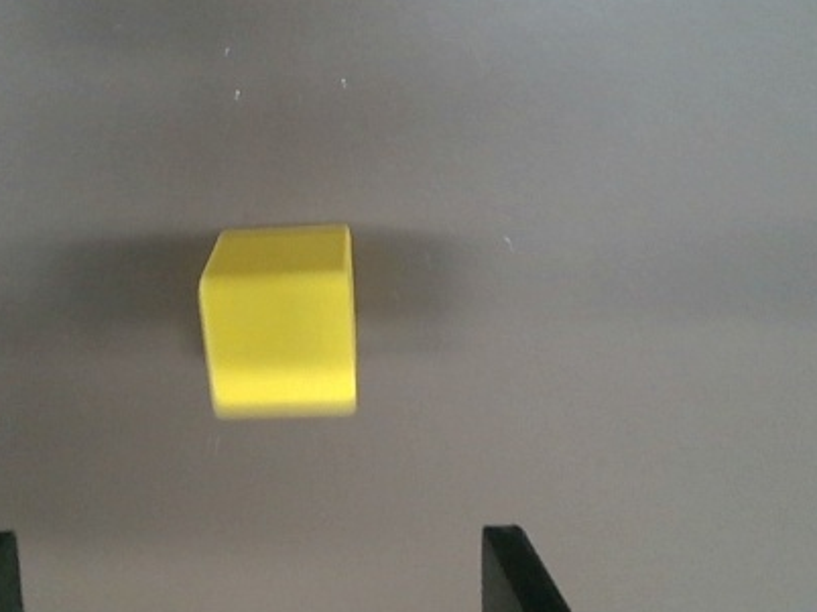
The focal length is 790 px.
end effector to the block axial: 107 mm
the block lateral position vs fingertips: 4 mm to the right
